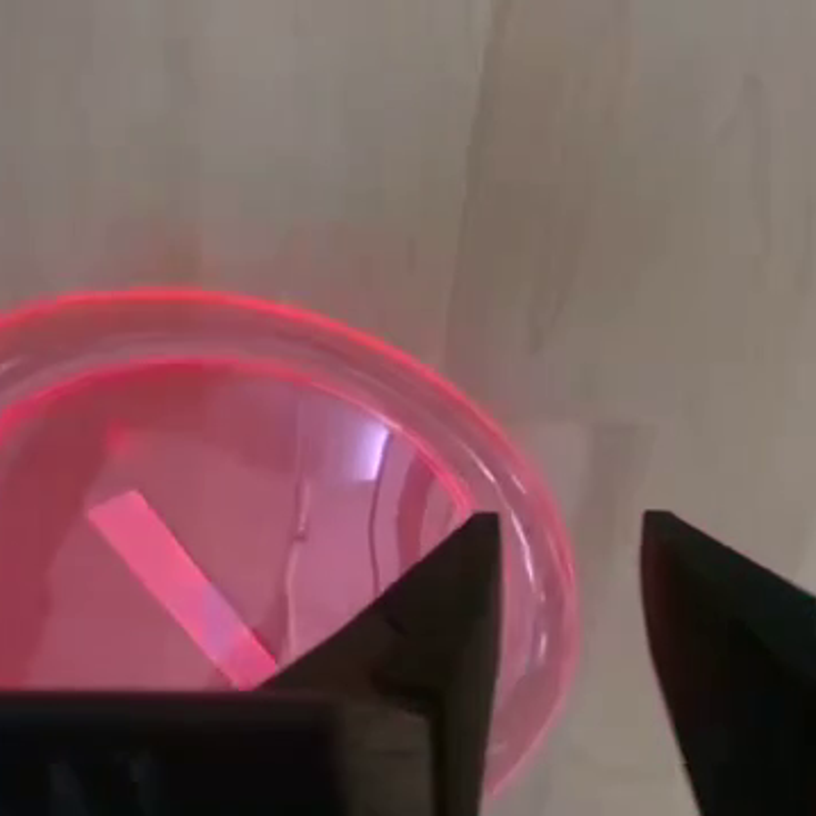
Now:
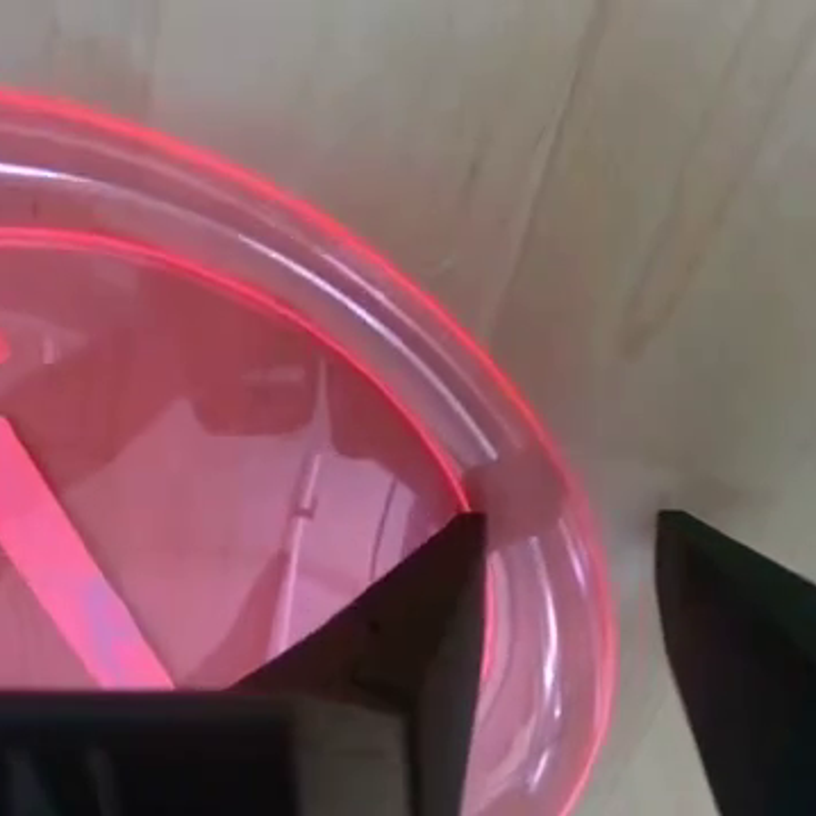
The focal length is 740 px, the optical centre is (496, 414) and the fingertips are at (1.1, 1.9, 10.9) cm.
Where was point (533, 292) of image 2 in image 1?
[463, 324]
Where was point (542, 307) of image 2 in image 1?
[471, 333]
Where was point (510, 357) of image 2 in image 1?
[459, 375]
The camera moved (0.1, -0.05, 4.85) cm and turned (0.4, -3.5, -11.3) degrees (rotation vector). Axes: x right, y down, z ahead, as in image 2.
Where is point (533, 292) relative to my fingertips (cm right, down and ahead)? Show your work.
Match in image 1: (463, 324)
Lens distortion: small
Corrected for the turn = (463, 324) rotated by (-0.4, 3.5, 11.3) degrees = (526, 329)
Disparity in y = 329 - 292 = 37 px
Pixels from centre = 329 - 414 = -85 px
Depth = (focal length · move down - pixels from centre · move ahead) / disparity = (740 · (-0.05) - (-85) · 4.85) / 37 = (-37 - (-412.25)) / 37 = 375.25 / 37 = 10.1 cm
Right of the camera = (x - centre x) · depth / focal length = (533 - 496) · 10.1 / 740 = 0.5 cm
Down from the camera = (y - centre y) · depth / focal length = (292 - 414) · 10.1 / 740 = -1.7 cm
From the fingertips = (right, down, depth) - fingertips = (0.5, -1.7, 10.1) - (1.1, 1.9, 10.9) = (-0.6, -3.6, -0.8) cm
If I closed now, would that point be between the fingertips? no
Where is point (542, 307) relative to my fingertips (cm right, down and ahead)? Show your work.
Match in image 1: (471, 333)
Lens distortion: small
Corrected for the turn = (471, 333) rotated by (-0.4, 3.5, 11.3) degrees = (532, 339)
Disparity in y = 339 - 307 = 32 px
Pixels from centre = 339 - 414 = -75 px
Depth = (focal length · move down - pixels from centre · move ahead) / disparity = (740 · (-0.05) - (-75) · 4.85) / 32 = (-37 - (-363.75)) / 32 = 326.75 / 32 = 10.2 cm
Right of the camera = (x - centre x) · depth / focal length = (542 - 496) · 10.2 / 740 = 0.6 cm
Down from the camera = (y - centre y) · depth / focal length = (307 - 414) · 10.2 / 740 = -1.5 cm
From the fingertips = (right, down, depth) - fingertips = (0.6, -1.5, 10.2) - (1.1, 1.9, 10.9) = (-0.5, -3.4, -0.7) cm
If I closed now, would that point be between the fingertips? no
